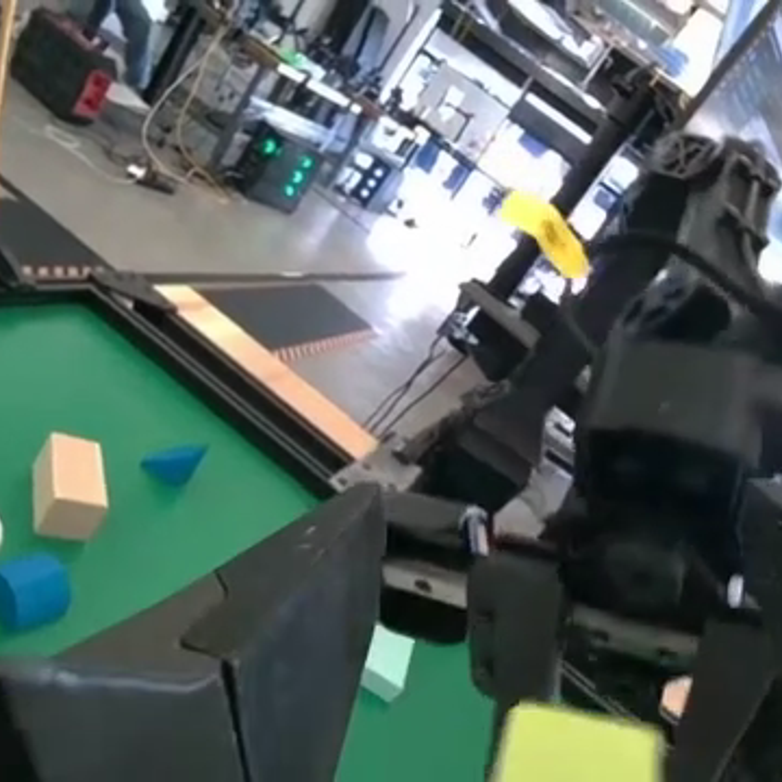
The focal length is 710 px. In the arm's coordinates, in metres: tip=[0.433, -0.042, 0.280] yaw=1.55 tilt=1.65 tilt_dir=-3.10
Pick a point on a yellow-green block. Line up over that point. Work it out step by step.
Yellow-green block: at (563, 746)
Going straight down, the gripper lands: below the picture
Error right in the picture: about 0.036 m
Error up in the picture: about 0.015 m
Picture right, in the arm's axes = (cos(yaw), sin(yaw)) = (cos(1.55), sin(1.55)) = (0.021, 1.000)
Picture up, in the arm's axes = (-sin(yaw), cos(yaw)) = (-1.000, 0.021)
Move = error right * picture right + error up * picture up = 0.036 * (0.021, 1.000) + 0.015 * (-1.000, 0.021) = (-0.014, 0.036) m
Goal = tip + move = (0.433, -0.042) + (-0.014, 0.036) = (0.419, -0.006) m
Length of the move = sqrt((-0.014)^2 + 0.036^2) = 0.039 m
Lined up already (within 0.02 m)? 0.039 >= 0.02, so no
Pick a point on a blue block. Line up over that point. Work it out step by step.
Blue block: at (22, 585)
Going straight down, the gripper lands: below the picture
Error right in the picture: about -0.119 m
Error up in the picture: about 0.211 m
Picture right, in the arm's axes = (cos(yaw), sin(yaw)) = (cos(1.55), sin(1.55)) = (0.021, 1.000)
Picture up, in the arm's axes = (-sin(yaw), cos(yaw)) = (-1.000, 0.021)
Move = error right * picture right + error up * picture up = -0.119 * (0.021, 1.000) + 0.211 * (-1.000, 0.021) = (-0.213, -0.115) m
Goal = tip + move = (0.433, -0.042) + (-0.213, -0.115) = (0.220, -0.157) m
Length of the move = sqrt((-0.213)^2 + (-0.115)^2) = 0.242 m
Lined up already (within 0.02 m)? 0.242 >= 0.02, so no
